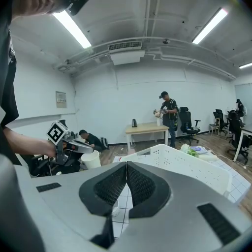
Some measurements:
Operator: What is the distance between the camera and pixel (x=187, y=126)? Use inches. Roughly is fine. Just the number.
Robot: 82
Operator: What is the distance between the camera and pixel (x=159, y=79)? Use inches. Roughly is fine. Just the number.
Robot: 88
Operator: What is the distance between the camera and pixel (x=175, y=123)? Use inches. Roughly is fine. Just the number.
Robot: 72
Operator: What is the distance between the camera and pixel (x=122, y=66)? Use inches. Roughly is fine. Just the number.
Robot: 88
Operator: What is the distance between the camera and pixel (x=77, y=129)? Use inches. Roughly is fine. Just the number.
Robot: 107
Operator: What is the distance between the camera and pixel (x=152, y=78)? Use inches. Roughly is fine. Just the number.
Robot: 88
